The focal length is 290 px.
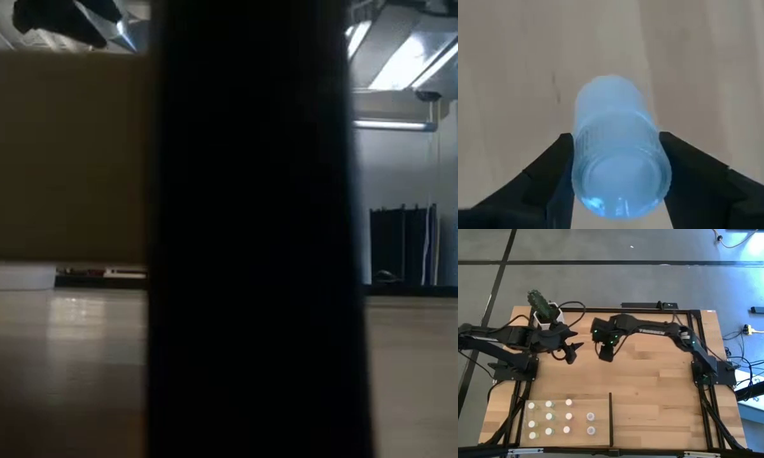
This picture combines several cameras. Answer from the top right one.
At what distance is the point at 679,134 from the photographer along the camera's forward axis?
0.228 m

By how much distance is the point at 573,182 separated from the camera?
8.8 centimetres

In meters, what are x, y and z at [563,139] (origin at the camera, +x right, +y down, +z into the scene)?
(-0.017, 0.009, 0.098)

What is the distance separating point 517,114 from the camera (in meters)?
0.225

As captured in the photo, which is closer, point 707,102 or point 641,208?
point 641,208

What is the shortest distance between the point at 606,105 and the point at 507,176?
0.520 ft

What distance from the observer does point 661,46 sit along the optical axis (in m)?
0.221

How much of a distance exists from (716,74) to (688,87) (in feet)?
0.078

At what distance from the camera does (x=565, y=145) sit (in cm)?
9.2

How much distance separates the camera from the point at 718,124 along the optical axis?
0.746 feet

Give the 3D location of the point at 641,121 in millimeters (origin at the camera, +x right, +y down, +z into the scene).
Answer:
(10, 2, 98)

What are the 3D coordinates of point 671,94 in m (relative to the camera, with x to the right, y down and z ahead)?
(0.047, -0.016, 0.225)

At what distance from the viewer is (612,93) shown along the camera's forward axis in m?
0.116

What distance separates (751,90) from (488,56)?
0.682ft

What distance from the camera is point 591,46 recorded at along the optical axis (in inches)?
8.69

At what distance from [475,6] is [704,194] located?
0.222 m

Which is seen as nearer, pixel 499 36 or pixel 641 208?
pixel 641 208

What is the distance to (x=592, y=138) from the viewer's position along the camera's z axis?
0.298ft

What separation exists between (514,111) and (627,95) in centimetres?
13.7

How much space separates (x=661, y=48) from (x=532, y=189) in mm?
180
